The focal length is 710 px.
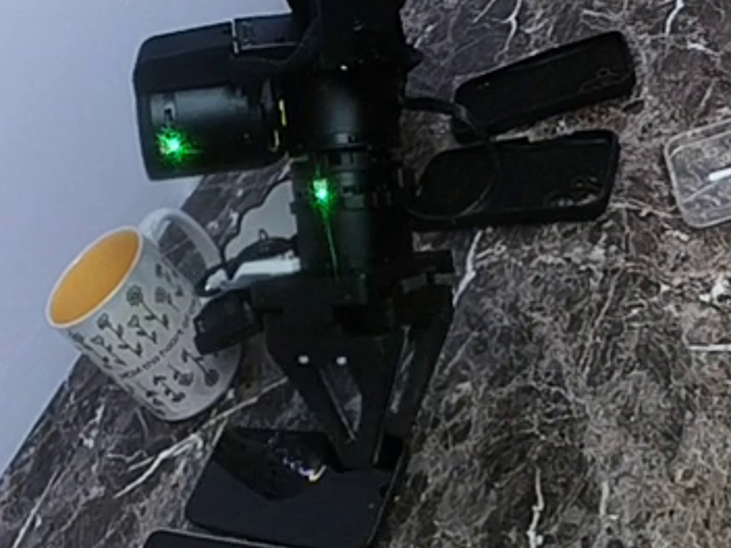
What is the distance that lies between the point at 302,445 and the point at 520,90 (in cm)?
32.1

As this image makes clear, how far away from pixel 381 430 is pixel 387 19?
0.186 m

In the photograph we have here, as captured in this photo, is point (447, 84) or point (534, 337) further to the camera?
point (447, 84)

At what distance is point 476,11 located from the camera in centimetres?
68.6

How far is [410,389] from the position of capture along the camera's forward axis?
14.46 inches

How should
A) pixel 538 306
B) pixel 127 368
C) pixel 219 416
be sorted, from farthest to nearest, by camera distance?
pixel 219 416, pixel 127 368, pixel 538 306

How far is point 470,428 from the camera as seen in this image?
0.372 metres

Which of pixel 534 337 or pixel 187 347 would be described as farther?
pixel 187 347

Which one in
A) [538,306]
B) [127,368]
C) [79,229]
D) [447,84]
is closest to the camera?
[538,306]

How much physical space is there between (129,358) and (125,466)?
0.347 ft

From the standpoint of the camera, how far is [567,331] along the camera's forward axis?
0.380m

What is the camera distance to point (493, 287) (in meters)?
0.431

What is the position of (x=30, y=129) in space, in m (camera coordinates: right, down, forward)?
(-0.325, -0.138, 0.629)

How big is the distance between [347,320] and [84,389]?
366 millimetres

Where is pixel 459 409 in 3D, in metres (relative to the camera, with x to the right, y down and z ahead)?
(0.052, 0.074, 0.384)

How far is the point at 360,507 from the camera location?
363 millimetres

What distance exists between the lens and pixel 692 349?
0.331 meters

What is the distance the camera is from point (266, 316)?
32.6 centimetres

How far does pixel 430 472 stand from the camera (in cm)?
36.4

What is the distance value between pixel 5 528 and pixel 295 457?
288 mm

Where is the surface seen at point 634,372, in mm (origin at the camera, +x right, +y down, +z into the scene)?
(136, 51, 341)

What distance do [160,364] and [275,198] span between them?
17.0cm

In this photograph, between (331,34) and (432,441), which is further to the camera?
(432,441)
